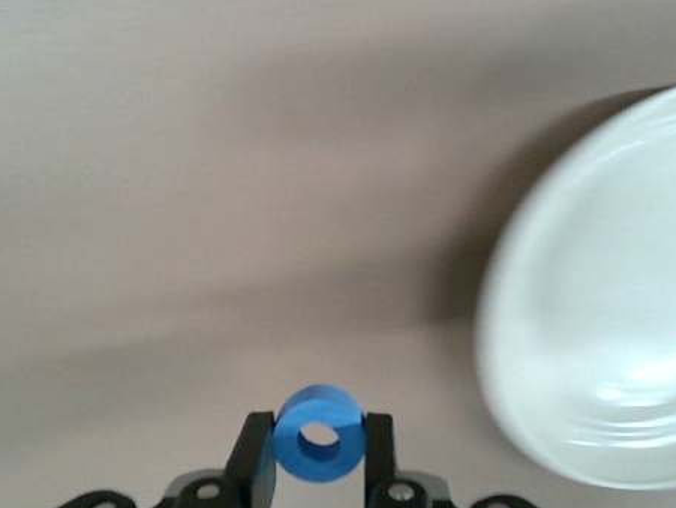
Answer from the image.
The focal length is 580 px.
In the depth comparison of pixel <236, 0> and pixel <654, 153>, the closer one is pixel <236, 0>.
In the depth comparison of pixel <417, 99> and pixel <152, 423>, the closer one is pixel <417, 99>.
In the depth comparison of pixel <534, 487> and pixel <597, 243>, the closer one is pixel <597, 243>.
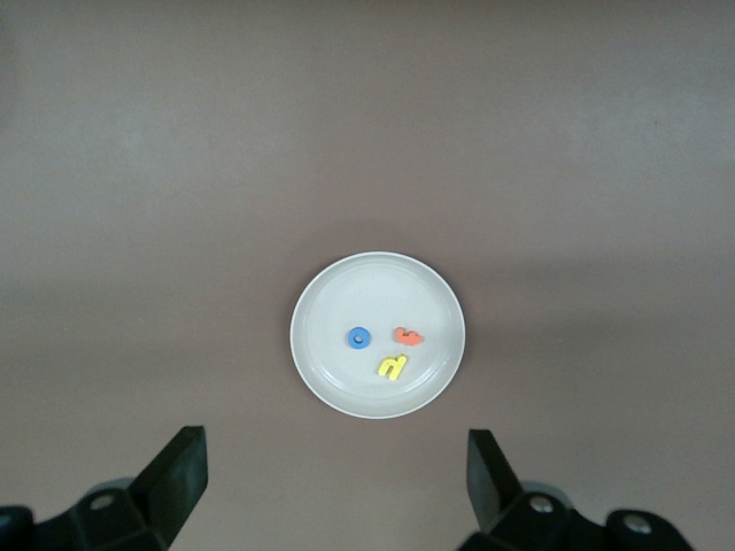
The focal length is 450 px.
In the depth comparison of pixel <419, 439> and pixel <467, 118>, the closer one is pixel <467, 118>.
In the depth comparison of pixel <194, 490> and pixel <539, 194>, the closer one is pixel <194, 490>.
